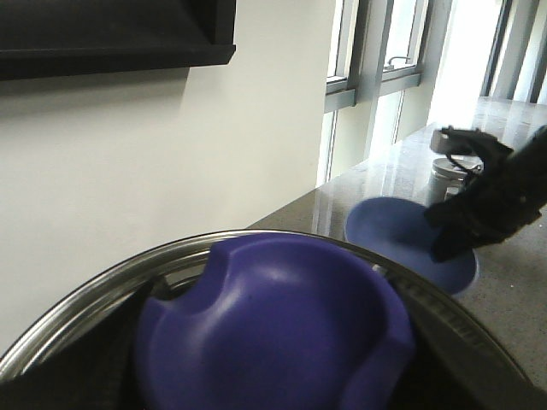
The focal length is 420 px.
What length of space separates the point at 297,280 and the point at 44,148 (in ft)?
1.273

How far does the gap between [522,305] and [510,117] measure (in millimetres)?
1381

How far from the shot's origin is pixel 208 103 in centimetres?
57.8

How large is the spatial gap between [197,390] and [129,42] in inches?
14.77

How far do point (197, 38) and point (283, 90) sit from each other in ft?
0.903

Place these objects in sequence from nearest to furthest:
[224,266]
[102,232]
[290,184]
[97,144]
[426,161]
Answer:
[224,266] < [97,144] < [102,232] < [290,184] < [426,161]

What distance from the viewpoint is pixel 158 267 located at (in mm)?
166

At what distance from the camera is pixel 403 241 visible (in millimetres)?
547

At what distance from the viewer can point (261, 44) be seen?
0.634 m

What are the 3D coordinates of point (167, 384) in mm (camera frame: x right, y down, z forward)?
(-20, 36, 78)

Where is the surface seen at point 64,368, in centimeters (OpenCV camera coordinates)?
(-3.5, 3.0, 7.0)

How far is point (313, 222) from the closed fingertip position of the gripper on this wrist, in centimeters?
66.5

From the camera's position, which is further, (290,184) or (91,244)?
(290,184)

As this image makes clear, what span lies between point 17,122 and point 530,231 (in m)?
0.844

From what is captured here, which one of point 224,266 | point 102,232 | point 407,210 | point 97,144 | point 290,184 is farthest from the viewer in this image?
point 290,184

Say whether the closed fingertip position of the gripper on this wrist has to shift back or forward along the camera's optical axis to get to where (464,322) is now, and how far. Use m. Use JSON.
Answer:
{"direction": "forward", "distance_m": 0.018}

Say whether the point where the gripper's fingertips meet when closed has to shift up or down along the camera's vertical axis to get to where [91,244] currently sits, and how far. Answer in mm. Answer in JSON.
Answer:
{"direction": "down", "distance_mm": 33}

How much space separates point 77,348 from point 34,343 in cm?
7.3

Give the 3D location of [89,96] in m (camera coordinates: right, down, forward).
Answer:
(-0.188, -0.094, 0.434)

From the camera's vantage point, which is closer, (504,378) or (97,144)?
(504,378)

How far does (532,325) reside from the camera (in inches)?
22.25

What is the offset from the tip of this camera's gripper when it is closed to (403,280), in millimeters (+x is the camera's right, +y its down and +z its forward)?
(54, 6, 59)

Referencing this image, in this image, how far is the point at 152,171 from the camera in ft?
1.740

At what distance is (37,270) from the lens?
442mm

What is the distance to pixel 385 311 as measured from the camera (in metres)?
0.091

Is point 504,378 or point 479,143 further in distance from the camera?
point 479,143

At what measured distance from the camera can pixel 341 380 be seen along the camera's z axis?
8.6 centimetres
